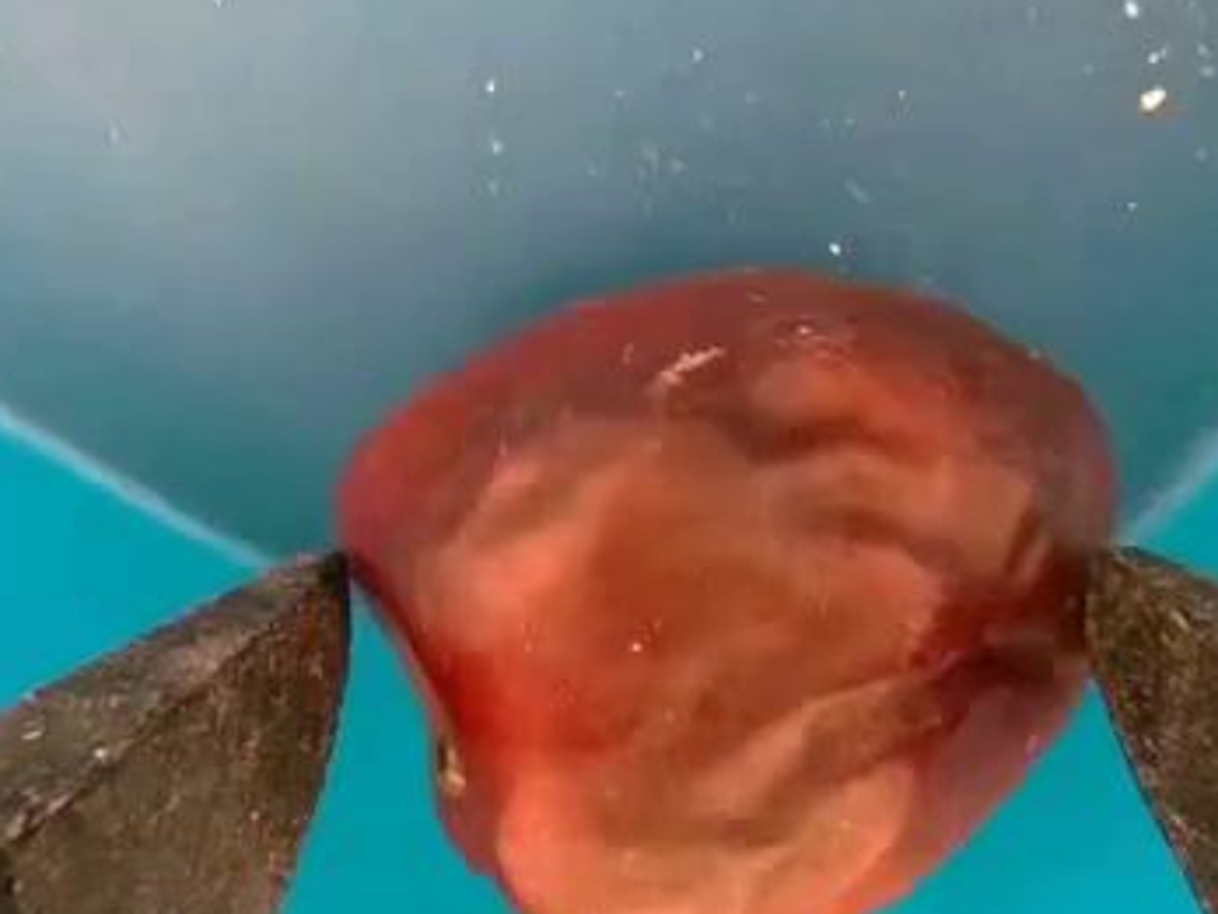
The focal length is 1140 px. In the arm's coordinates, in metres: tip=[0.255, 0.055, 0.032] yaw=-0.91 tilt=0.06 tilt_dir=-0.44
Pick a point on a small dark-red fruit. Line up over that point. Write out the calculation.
Small dark-red fruit: pixel (719, 614)
Spot straight below the gripper: (747, 593)
Error right in the image ~ -0.004 m
Error up in the image ~ 0.007 m
Image right, in the arm's axes = (cos(yaw), sin(yaw)) = (cos(-0.91), sin(-0.91)) = (0.614, -0.790)
Image up, in the arm's axes = (-sin(yaw), cos(yaw)) = (0.790, 0.614)
Move = error right * image right + error up * image up = -0.004 * (0.614, -0.790) + 0.007 * (0.790, 0.614) = (0.003, 0.007) m
Goal = tip + move = (0.255, 0.055) + (0.003, 0.007) = (0.258, 0.062) m
Length of the move = sqrt(0.003**2 + 0.007**2) = 0.008 m
Lined up to begin with (within 0.02 m)? 0.008 < 0.02, so yes
